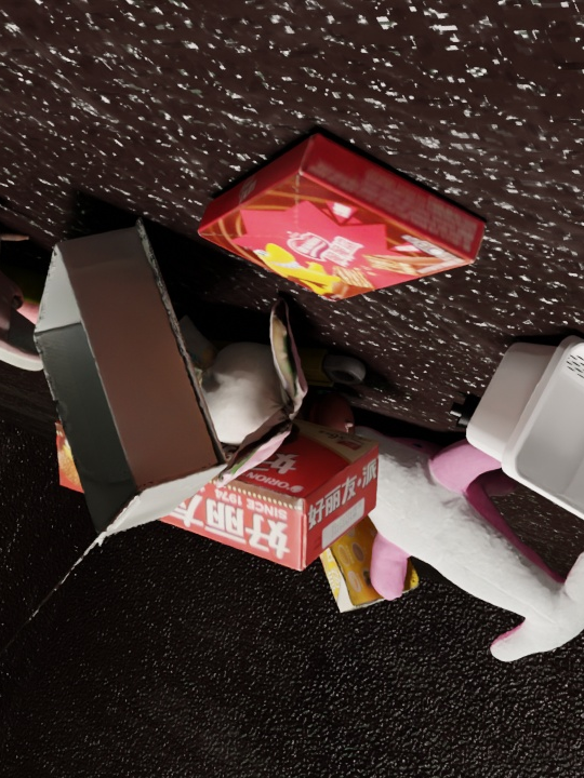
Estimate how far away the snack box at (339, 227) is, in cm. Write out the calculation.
Edge pixels: (265, 164), (467, 265)
Real size ≈ 10.8 cm
Size in the image = √((467 - 265)² + (265 - 164)²) = 226 px
Focal length ≈ 990 px
Distance from the camera = focal length · real size / size in the image = 990 · 10.8 / 226 = 47.3 cm
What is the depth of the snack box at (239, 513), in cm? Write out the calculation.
Edge pixels: (60, 483), (376, 483)
Real size ≈ 24.5 cm
Size in the image = 376 - 60 = 316 px
Distance from the camera = focal length · real size / size in the image = 990 · 24.5 / 316 = 76.8 cm
